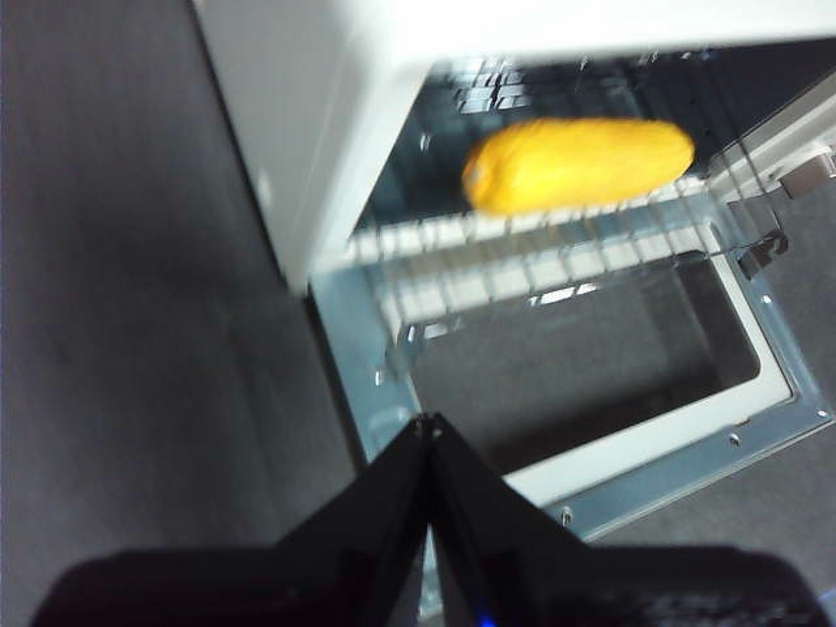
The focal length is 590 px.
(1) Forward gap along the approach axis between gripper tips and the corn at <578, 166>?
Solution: about 17 centimeters
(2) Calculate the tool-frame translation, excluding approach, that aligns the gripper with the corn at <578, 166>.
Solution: 7 centimeters to the right, 4 centimeters up
